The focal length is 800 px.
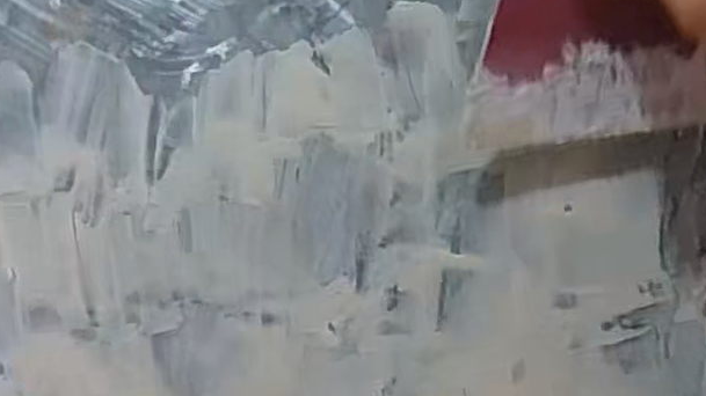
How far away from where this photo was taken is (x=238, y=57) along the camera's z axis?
36.5cm

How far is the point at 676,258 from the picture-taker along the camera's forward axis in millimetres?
409

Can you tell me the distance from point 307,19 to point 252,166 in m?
0.07

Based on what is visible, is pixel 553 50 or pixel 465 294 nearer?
pixel 553 50

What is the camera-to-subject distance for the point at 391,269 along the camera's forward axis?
404 mm

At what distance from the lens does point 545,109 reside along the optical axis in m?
0.35

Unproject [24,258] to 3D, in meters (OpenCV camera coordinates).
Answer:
(-0.162, 0.030, 0.390)

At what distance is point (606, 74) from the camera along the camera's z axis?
1.142 ft

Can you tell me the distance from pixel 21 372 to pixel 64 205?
9.8 cm

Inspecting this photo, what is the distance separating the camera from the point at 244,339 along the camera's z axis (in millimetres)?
412

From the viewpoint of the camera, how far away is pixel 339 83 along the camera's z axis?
0.37m

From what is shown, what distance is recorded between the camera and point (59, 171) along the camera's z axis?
1.240 ft

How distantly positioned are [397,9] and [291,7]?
4.8 cm

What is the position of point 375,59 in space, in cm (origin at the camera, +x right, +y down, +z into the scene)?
(1.0, -6.4, 37.0)

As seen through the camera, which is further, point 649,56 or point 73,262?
point 73,262

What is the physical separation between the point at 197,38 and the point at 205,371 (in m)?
0.17

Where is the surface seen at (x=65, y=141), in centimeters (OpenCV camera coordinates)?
(-13.6, -2.7, 37.3)

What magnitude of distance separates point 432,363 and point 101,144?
0.660ft

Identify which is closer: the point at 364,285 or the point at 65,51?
the point at 65,51

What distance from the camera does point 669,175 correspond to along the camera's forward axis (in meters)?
0.39

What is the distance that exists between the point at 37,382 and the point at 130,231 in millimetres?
101
